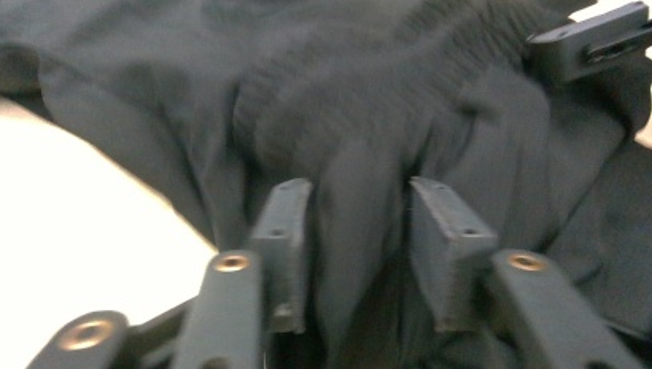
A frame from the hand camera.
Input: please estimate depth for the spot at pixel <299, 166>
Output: 13 cm
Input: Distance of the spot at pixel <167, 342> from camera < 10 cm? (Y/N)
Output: Y
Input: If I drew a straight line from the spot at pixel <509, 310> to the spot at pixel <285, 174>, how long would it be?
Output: 9 cm
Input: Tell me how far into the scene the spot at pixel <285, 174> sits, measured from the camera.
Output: 14 cm
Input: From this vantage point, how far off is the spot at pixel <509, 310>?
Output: 6 cm
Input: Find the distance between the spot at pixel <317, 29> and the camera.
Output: 17 cm
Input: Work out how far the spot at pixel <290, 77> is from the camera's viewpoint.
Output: 15 cm
